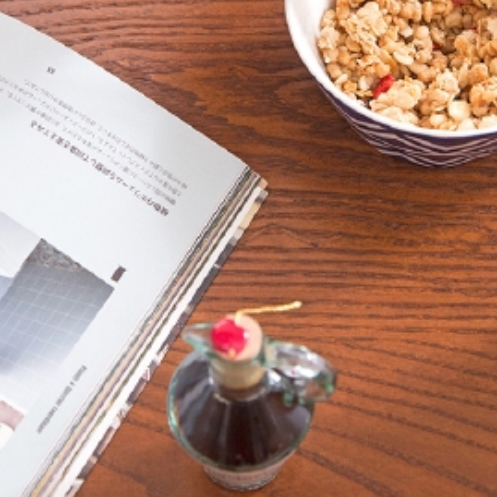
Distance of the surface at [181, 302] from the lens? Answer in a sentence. In this image, the depth of the surface at [181, 302] is roughly 63.7 centimetres.
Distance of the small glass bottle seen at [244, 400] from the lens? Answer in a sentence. In this image, the depth of the small glass bottle seen at [244, 400] is roughly 56.2 centimetres.
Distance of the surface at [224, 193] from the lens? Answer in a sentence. In this image, the depth of the surface at [224, 193] is roughly 65.9 centimetres.
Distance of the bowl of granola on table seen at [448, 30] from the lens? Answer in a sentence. In this image, the depth of the bowl of granola on table seen at [448, 30] is roughly 68.9 centimetres.
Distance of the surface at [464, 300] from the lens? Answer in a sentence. In this image, the depth of the surface at [464, 300] is roughly 64.0 centimetres.
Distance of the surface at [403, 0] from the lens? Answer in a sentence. In this image, the depth of the surface at [403, 0] is roughly 67.9 centimetres.
